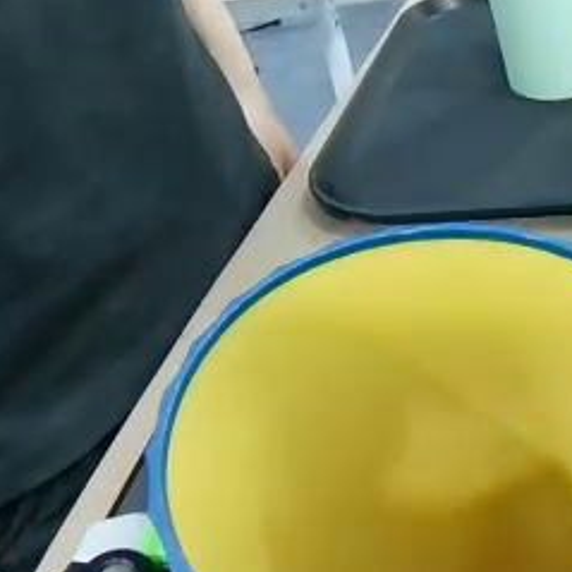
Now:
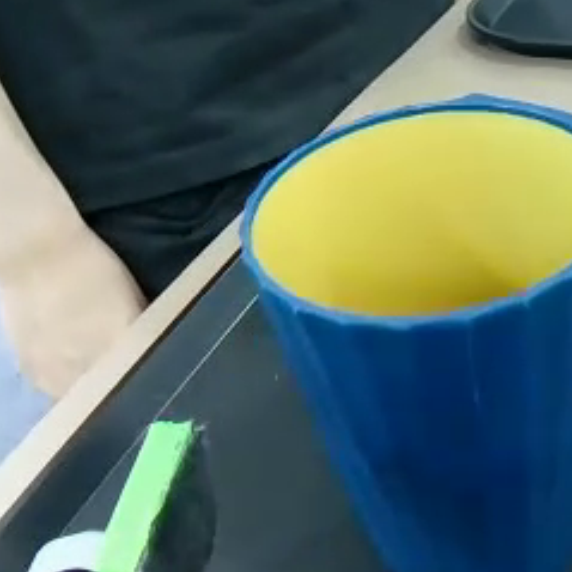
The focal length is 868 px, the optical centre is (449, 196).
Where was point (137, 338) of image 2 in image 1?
out of view
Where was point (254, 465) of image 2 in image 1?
out of view
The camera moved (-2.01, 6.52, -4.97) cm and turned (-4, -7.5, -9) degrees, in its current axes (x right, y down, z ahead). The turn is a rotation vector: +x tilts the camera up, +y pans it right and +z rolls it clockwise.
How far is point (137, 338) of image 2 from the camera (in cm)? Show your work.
In image 1: out of view, so can't triangulate
Estimated depth ~ 33.5 cm
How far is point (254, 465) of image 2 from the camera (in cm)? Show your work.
In image 1: out of view, so can't triangulate
Estimated depth ~ 26.7 cm
